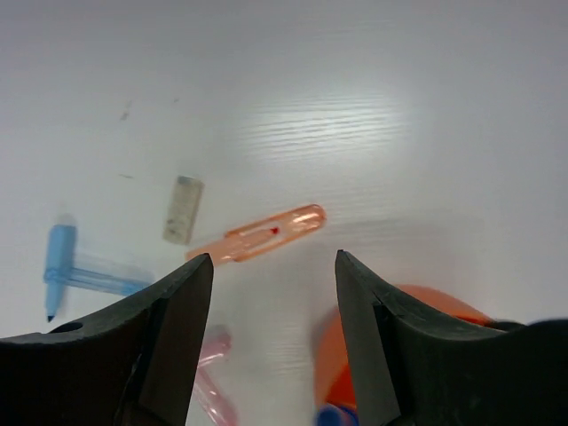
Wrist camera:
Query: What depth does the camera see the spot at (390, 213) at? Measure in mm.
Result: The depth is 293 millimeters.
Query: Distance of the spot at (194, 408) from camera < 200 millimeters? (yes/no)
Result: No.
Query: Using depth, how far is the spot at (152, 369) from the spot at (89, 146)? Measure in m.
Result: That's roughly 0.262 meters.
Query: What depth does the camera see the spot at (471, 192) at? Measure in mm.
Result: That's 293 millimeters.
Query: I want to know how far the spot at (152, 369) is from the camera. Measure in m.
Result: The camera is 0.083 meters from the spot at (152, 369).
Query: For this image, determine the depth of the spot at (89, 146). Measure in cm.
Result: The spot at (89, 146) sits about 28.9 centimeters away.
